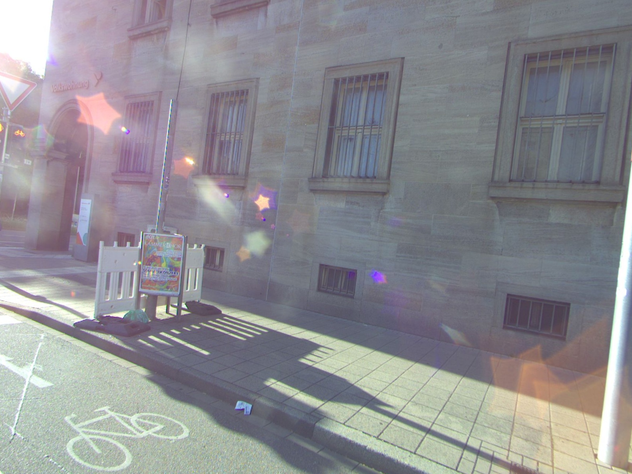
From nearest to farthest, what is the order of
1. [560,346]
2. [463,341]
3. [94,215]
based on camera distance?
1. [560,346]
2. [463,341]
3. [94,215]

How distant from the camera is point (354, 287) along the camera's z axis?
748 centimetres

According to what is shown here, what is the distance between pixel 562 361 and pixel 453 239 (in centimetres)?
227

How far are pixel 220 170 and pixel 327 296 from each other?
4223 mm

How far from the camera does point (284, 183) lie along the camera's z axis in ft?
27.4

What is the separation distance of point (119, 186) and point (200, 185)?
11.1 feet

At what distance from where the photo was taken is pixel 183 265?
18.8ft

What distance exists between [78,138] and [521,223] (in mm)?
14973

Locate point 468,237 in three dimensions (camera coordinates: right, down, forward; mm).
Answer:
(2490, 8, 6477)

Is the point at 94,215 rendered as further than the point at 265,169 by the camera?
Yes

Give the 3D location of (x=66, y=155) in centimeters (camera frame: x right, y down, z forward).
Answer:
(-894, -279, 1373)

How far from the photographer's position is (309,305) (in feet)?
25.6

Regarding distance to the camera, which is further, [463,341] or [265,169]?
[265,169]

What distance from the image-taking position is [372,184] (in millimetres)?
7261

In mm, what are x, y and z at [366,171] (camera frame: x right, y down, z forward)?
(939, -1176, 7334)

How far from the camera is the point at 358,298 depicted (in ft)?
24.0

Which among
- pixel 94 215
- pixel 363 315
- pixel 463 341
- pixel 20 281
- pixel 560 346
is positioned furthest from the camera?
pixel 94 215

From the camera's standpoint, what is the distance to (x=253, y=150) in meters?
8.84

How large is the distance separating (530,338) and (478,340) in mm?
718

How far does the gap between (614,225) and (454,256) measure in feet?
7.04

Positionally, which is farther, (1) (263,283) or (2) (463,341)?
(1) (263,283)

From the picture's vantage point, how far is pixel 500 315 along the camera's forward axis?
20.2 ft

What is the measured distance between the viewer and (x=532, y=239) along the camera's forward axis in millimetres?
6036
